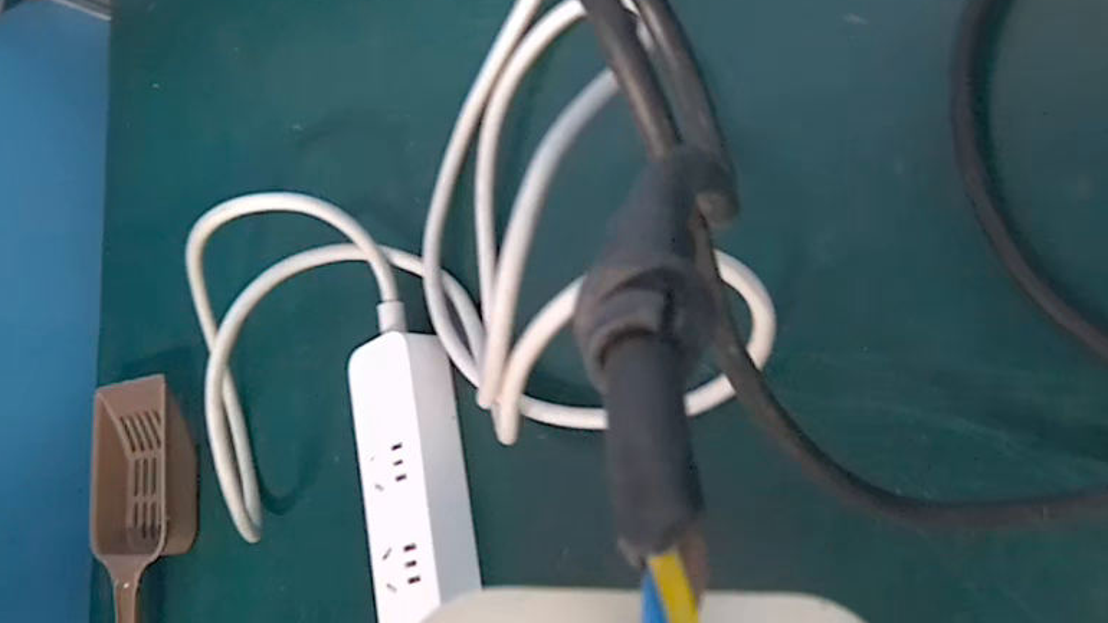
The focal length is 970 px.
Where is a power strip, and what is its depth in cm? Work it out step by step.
Location: (402, 382)
Edge pixels: (364, 510), (468, 495)
Apparent span = √((468 - 364)² + (510 - 495)²) = 105 px
True span ≈ 4.6 cm
Distance from the camera = focal length · true span / apparent span = 970 · 4.6 / 105 = 42.5 cm
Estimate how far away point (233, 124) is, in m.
0.561
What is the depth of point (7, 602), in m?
0.636
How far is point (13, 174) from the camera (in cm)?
66.3
